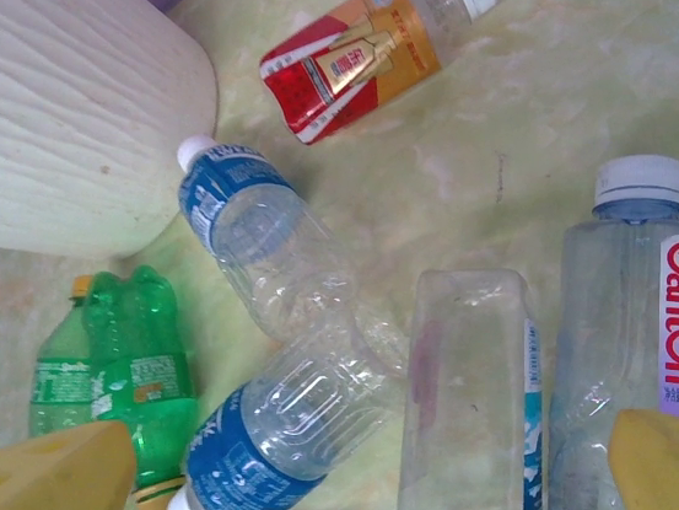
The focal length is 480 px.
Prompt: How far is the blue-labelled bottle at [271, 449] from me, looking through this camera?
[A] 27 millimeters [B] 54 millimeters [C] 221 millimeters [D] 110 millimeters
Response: [C] 221 millimeters

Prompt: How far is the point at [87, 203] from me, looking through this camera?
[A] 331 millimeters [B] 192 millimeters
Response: [A] 331 millimeters

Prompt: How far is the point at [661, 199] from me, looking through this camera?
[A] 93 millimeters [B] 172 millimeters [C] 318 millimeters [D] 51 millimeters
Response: [B] 172 millimeters

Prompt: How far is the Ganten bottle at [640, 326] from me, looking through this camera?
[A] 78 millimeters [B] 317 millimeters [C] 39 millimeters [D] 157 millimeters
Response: [D] 157 millimeters

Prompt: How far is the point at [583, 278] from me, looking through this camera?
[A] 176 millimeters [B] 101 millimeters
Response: [A] 176 millimeters

